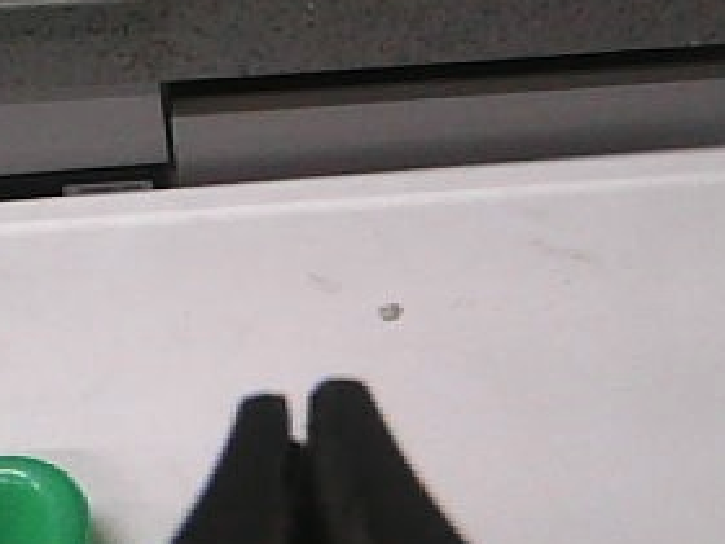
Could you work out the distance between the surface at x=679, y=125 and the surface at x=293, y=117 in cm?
17.1
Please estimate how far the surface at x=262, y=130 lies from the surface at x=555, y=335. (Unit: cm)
16.1
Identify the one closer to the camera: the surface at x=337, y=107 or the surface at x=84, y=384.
surface at x=84, y=384
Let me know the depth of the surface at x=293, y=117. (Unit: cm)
55.0
